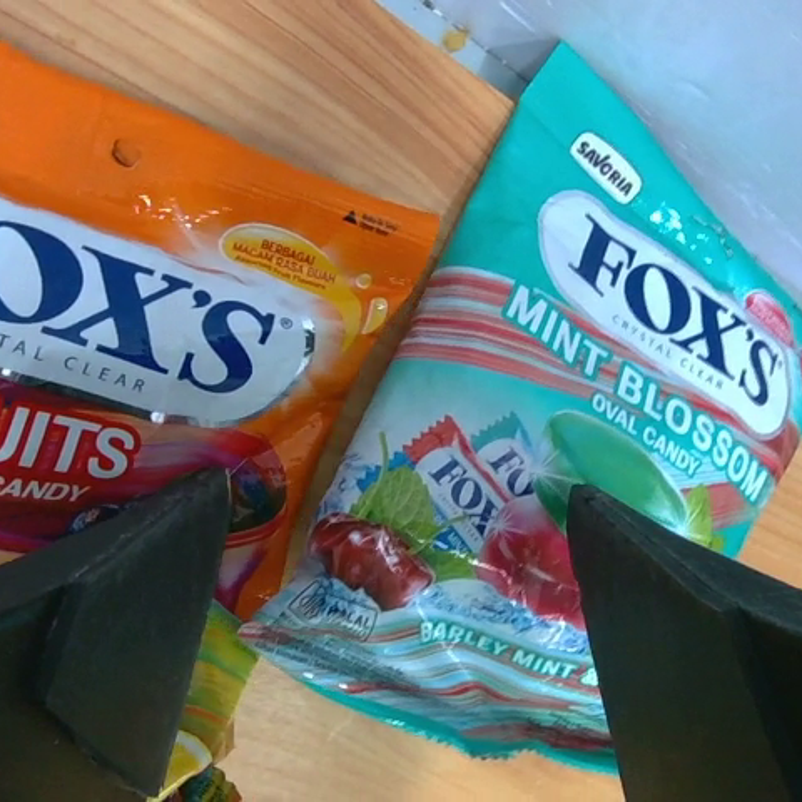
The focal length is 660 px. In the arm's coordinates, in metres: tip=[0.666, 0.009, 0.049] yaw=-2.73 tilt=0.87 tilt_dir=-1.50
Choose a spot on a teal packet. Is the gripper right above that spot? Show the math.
Teal packet: pixel (598, 341)
Where the gripper would land: (393, 488)
Offset right in the picture ≈ 0.055 m
Offset up in the picture ≈ 0.035 m
Picture right, in the arm's axes = (cos(yaw), sin(yaw)) = (cos(-2.73), sin(-2.73)) = (-0.916, -0.400)
Picture up, in the arm's axes = (-sin(yaw), cos(yaw)) = (0.400, -0.916)
Move = offset right · picture right + offset up · picture up = 0.055 · (-0.916, -0.400) + 0.035 · (0.400, -0.916) = (-0.036, -0.054) m
Target = tip + move = (0.666, 0.009) + (-0.036, -0.054) = (0.630, -0.045) m
Distance to move = √((-0.036)² + (-0.054)²) = 0.065 m
Lined up (within 0.02 m)? 0.065 ≥ 0.02, so no
